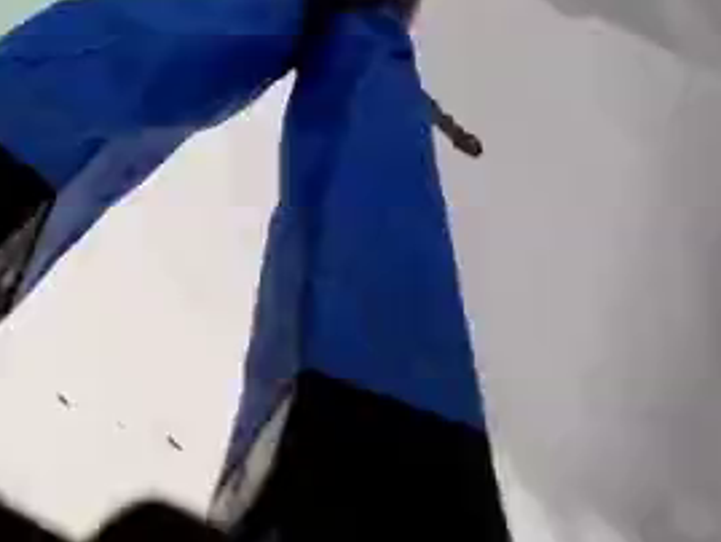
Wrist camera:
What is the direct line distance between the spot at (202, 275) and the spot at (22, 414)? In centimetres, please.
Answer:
The Euclidean distance from the spot at (202, 275) to the spot at (22, 414) measures 7.8 cm.
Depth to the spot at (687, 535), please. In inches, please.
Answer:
From the lens, the spot at (687, 535) is about 6.6 in away.
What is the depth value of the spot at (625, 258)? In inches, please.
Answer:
The distance between the lens and the spot at (625, 258) is 6.4 in.
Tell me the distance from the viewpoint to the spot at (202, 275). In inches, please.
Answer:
Measured from the camera, the spot at (202, 275) is 8.7 in away.
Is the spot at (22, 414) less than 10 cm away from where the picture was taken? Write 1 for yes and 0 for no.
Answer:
0
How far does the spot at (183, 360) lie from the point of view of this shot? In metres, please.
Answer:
Measured from the camera, the spot at (183, 360) is 0.231 m away.
